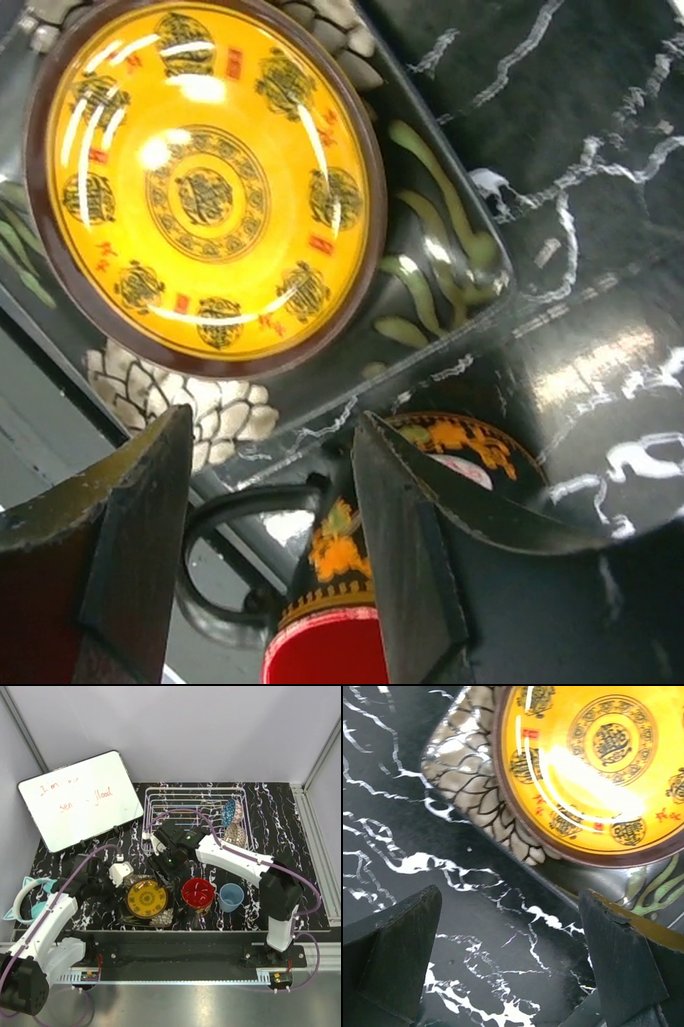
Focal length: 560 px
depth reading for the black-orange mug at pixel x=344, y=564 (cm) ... 18.2
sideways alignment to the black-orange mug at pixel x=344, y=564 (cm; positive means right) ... 2.4
